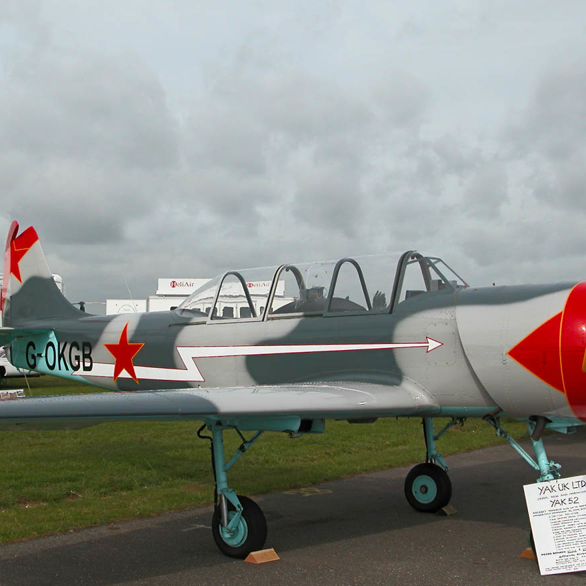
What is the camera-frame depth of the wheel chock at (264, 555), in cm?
554.3
